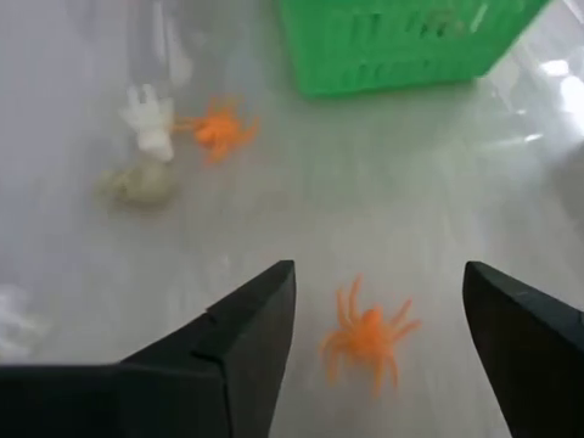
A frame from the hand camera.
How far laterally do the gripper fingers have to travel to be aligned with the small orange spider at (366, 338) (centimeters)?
left: 0.6 cm
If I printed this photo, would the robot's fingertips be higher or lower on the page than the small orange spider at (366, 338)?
higher
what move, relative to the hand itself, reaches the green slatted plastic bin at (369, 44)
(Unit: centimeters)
left: 0.4 cm, up: 6.4 cm, forward: 6.3 cm
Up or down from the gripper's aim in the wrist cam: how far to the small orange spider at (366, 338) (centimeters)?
down: 2.4 cm
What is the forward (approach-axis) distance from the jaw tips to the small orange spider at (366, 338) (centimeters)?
0.8 cm
